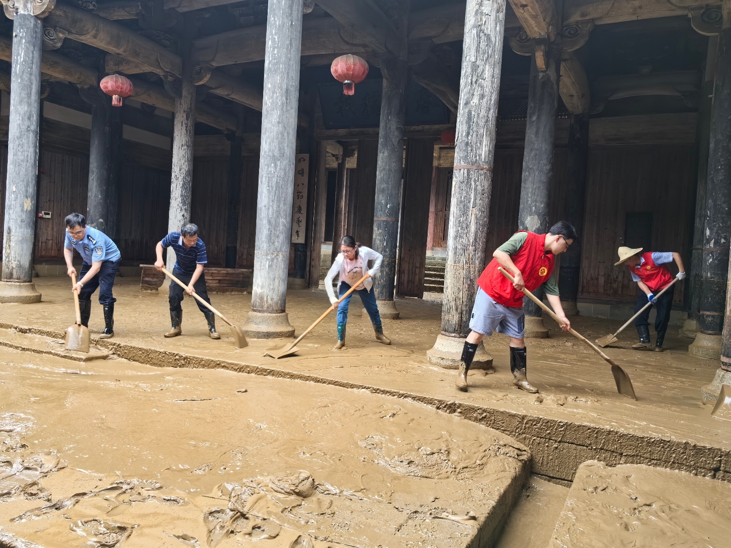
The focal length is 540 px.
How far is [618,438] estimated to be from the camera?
3.57 metres

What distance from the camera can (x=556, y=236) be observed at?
14.5ft

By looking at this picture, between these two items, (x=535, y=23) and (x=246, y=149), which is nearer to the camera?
(x=535, y=23)

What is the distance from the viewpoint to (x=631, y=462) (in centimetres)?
356

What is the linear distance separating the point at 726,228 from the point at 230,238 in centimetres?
1119

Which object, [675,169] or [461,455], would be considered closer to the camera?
[461,455]

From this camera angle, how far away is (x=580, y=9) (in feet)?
23.8

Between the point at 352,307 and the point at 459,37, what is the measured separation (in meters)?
5.01

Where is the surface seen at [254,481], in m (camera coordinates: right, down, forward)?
(-0.59, 1.09, 2.84)

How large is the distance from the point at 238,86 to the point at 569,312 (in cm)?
818

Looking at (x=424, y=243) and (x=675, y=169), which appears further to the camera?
(x=424, y=243)

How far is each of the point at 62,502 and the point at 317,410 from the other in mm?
1739

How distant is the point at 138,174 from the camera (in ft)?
49.1

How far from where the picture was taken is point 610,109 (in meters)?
10.9

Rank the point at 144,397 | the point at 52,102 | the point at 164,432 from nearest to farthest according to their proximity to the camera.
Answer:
the point at 164,432
the point at 144,397
the point at 52,102

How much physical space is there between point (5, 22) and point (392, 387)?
9.92m

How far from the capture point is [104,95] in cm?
1134

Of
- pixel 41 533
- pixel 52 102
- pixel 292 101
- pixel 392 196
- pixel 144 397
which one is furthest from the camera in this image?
pixel 52 102

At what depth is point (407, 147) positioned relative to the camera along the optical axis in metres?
12.6

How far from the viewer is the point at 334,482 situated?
294cm

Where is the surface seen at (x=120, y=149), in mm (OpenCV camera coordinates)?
(-5862, -2994, 12875)

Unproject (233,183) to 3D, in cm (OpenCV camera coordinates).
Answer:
(-352, -242, 1437)

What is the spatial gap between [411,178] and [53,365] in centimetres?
921
